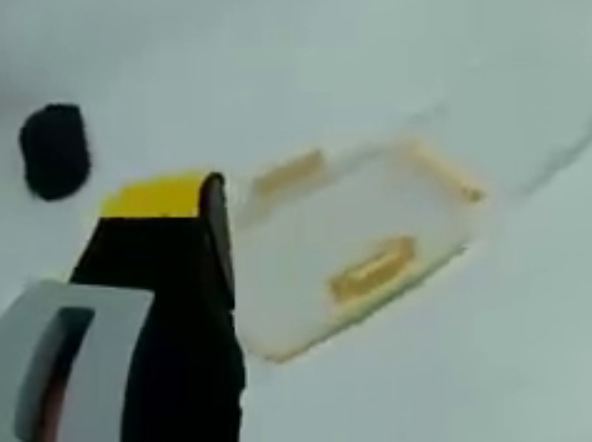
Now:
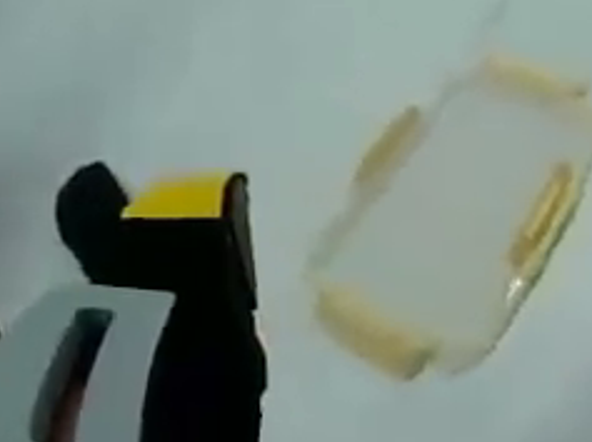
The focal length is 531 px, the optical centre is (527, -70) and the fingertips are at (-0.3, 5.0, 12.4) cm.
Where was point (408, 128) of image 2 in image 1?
[311, 168]
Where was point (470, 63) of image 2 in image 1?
[395, 139]
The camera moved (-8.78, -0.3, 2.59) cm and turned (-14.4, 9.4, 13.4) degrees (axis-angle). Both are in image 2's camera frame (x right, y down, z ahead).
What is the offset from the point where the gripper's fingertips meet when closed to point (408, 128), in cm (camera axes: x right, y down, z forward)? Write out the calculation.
Match in image 1: (311, 168)
Lens distortion: too large to triangulate
Depth by eye ≈ 28.3 cm
Right of the camera ≈ -6.8 cm
Down from the camera ≈ 11.3 cm
From the fingertips = (right, down, depth) − fingertips = (-6.8, 11.3, 28.3) − (-0.3, 5.0, 12.4) = (-6.5, 6.3, 15.9) cm
Is that point where the fingertips would close? no
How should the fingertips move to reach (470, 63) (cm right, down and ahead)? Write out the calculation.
Match in image 1: (395, 139)
Lens distortion: significant, but it mostly cancels in the depth
Corrected for the turn = (395, 139) rotated by (14.4, -9.4, -13.4) degrees = (348, 37)
Shift in x = 348 − 470 = -122 px
Pixels from centre = 348 − 527 = -179 px
Depth = (focal length × move right − pixels from centre × move ahead) / shift = (531 × (-8.78) − (-179) × 2.59) / (-122) = (-4662.18 − (-463.61)) / (-122) = -4198.57 / (-122) = 34.4 cm
Right of the camera ≈ -3.8 cm
Down from the camera ≈ 8.9 cm
From the fingertips = (right, down, depth) − fingertips = (-3.8, 8.9, 34.4) − (-0.3, 5.0, 12.4) = (-3.5, 3.9, 22.0) cm
Is that point where the fingertips would close? no
